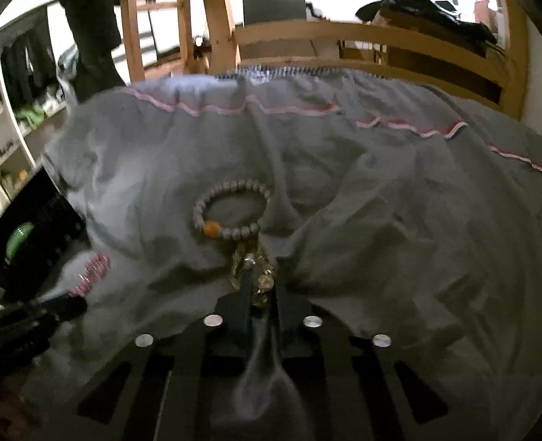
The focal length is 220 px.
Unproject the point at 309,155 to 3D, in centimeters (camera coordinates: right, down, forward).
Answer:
(3.6, -6.1, 20.1)

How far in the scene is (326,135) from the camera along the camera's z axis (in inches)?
8.62

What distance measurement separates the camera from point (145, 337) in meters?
0.063

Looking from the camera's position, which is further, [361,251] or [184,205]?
[184,205]

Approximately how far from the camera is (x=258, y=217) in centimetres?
17.5

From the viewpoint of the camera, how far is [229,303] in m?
0.090

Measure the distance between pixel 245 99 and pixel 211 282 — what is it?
0.899 feet

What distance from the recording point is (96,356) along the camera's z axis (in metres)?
0.106

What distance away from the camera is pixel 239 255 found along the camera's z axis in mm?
156

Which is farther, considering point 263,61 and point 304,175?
point 263,61

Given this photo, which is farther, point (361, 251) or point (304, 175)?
point (304, 175)

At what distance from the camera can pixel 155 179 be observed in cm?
22.8

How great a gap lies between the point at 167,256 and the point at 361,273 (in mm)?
140

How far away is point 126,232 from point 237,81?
412 millimetres

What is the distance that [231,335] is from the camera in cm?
7.1

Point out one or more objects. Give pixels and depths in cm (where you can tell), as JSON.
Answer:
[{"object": "orange bead", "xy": [212, 229], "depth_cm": 17.0}, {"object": "wooden bed rail", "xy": [355, 39]}, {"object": "golden bead bracelet", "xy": [260, 280]}, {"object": "black box", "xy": [28, 239]}]

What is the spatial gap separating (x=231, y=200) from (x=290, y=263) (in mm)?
91

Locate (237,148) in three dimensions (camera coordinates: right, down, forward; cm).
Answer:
(-3.5, -7.7, 23.3)
